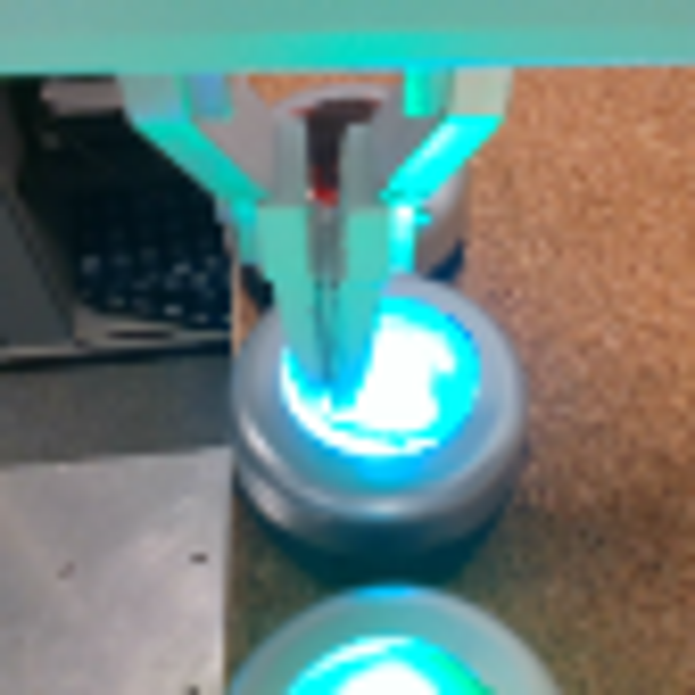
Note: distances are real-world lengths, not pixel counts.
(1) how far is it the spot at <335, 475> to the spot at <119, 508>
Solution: 52.8 centimeters.
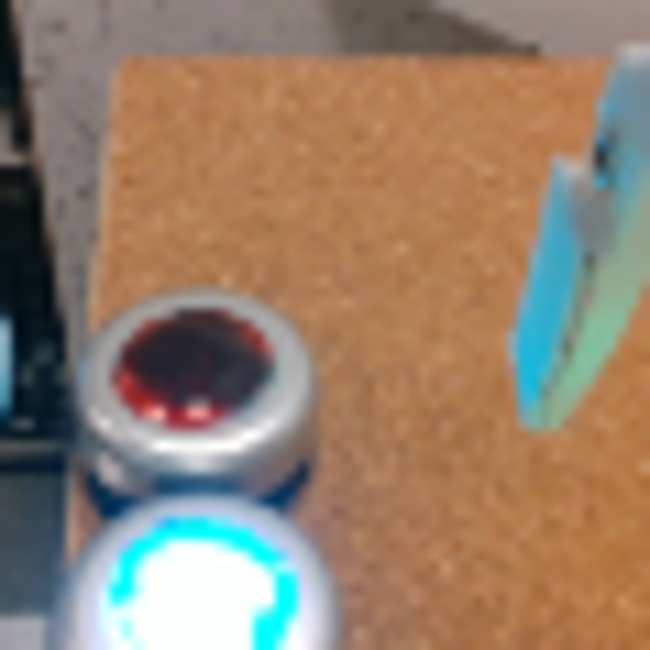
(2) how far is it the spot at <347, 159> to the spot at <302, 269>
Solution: 6.2 centimeters.
